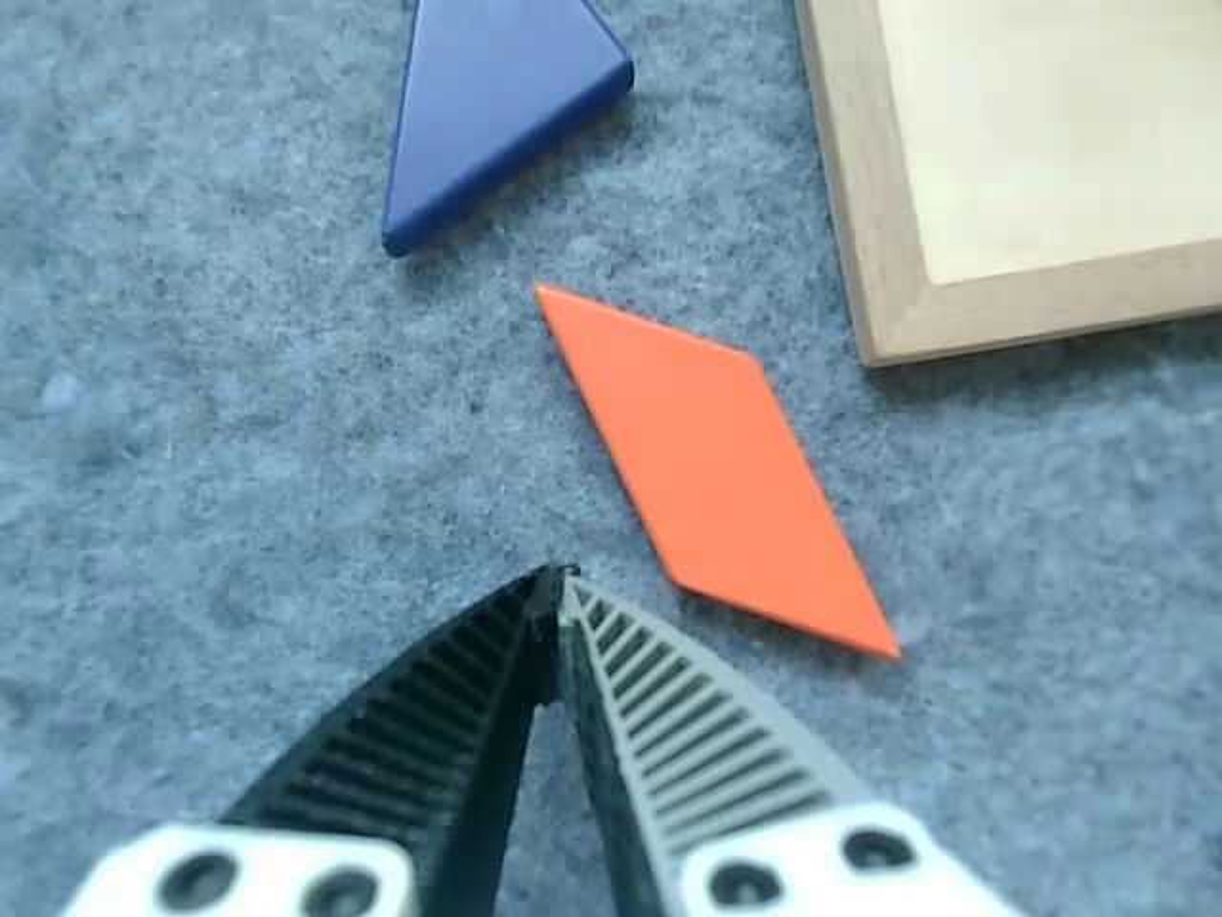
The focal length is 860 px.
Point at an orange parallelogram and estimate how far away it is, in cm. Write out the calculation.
Location: (716, 469)
Edges: (636, 511), (793, 433)
Apparent size = √((793 - 636)² + (511 - 433)²) = 175 px
Real size ≈ 2.5 cm
Depth = focal length × real size / apparent size = 860 × 2.5 / 175 = 12.3 cm
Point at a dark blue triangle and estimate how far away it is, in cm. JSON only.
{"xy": [493, 98], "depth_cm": 12.7}
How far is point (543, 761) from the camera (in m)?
0.129
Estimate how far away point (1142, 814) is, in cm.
12.8
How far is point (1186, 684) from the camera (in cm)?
12.8
